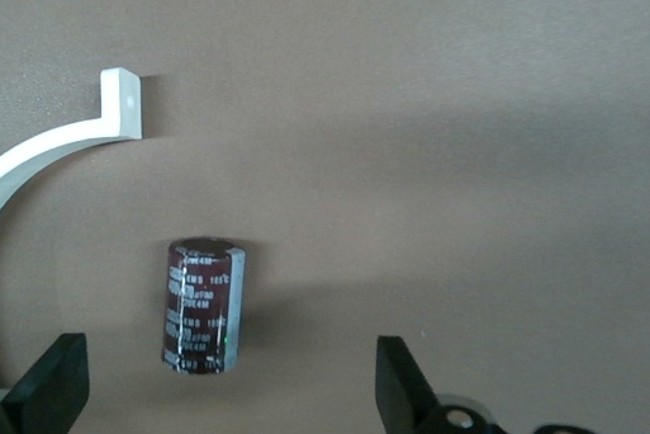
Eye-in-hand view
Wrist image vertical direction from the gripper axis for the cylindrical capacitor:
Up.
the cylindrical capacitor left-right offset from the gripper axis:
Left by 0.4 inches.
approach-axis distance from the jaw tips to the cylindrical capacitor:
0.7 inches.
